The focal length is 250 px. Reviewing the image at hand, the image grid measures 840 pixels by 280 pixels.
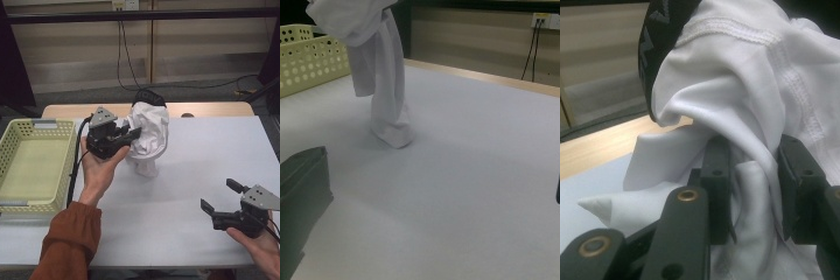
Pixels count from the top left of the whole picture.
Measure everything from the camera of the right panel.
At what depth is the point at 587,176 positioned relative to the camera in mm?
338

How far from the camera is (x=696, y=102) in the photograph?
8.3cm

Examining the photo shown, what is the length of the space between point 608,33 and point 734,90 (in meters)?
1.50

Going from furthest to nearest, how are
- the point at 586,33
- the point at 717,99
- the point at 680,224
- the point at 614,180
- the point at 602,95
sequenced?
1. the point at 602,95
2. the point at 586,33
3. the point at 614,180
4. the point at 717,99
5. the point at 680,224

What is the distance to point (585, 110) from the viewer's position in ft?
5.02

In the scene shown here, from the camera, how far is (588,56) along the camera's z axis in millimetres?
1387

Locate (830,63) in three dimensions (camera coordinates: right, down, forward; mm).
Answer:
(44, -26, 82)

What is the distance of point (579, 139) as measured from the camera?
1.392ft

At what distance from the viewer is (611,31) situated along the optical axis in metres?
1.39

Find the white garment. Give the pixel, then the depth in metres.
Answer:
[806, 99], 0.083 metres

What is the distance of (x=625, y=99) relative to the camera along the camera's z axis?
1695 mm

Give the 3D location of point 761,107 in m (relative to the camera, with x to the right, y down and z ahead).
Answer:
(0.019, -0.010, 0.077)

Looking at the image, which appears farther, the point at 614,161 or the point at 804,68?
the point at 614,161

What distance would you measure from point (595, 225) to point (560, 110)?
1.31m

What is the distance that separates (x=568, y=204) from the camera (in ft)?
1.00

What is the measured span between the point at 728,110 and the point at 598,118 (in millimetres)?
1640

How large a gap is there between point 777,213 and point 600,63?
1538mm

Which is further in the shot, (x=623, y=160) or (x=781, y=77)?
(x=623, y=160)
